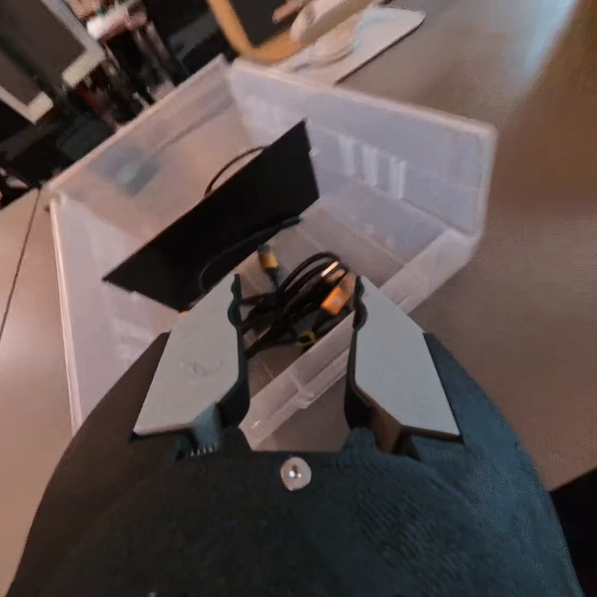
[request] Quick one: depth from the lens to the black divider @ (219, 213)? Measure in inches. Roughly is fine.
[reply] From the lens, the black divider @ (219, 213) is about 8 inches away.
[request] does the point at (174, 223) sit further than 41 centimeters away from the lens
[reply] no
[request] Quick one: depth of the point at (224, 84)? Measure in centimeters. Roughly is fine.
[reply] The point at (224, 84) lies at roughly 26 centimeters from the camera.
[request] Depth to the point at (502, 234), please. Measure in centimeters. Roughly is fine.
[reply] Relative to the camera, the point at (502, 234) sits at a depth of 19 centimeters.
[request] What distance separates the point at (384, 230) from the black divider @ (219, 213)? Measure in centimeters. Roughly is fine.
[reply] As the crow flies, the point at (384, 230) to the black divider @ (219, 213) is 14 centimeters.
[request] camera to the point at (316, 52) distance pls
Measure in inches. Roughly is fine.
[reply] The depth of the point at (316, 52) is 15 inches.
